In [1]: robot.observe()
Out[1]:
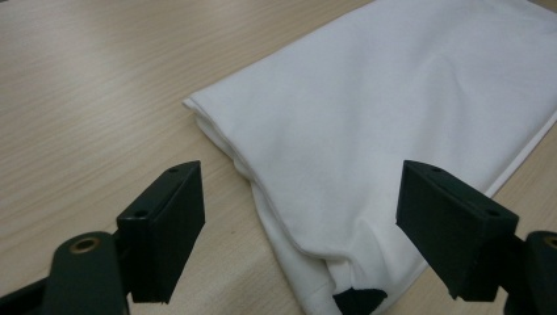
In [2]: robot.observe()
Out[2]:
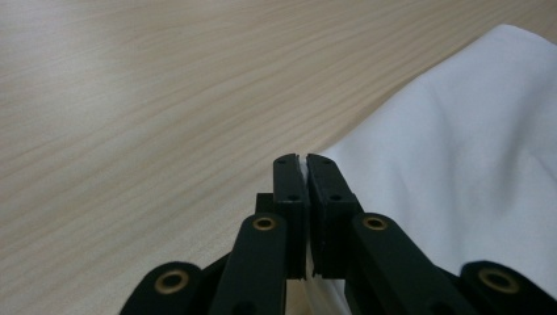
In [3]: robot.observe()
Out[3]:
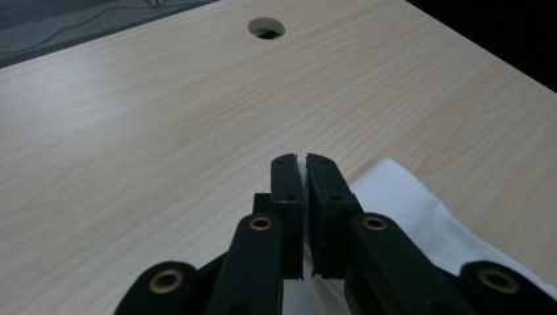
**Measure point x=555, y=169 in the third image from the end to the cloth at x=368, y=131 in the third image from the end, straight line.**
approx. 109 mm

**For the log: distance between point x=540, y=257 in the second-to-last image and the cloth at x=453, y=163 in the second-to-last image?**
approx. 64 mm

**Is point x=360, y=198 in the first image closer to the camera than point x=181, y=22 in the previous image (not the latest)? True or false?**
true

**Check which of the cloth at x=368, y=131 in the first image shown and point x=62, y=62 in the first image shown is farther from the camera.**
point x=62, y=62 in the first image shown

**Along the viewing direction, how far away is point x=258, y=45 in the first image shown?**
approx. 261 mm

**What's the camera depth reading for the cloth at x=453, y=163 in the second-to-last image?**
approx. 177 mm

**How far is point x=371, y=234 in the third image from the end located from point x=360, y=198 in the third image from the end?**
approx. 21 mm

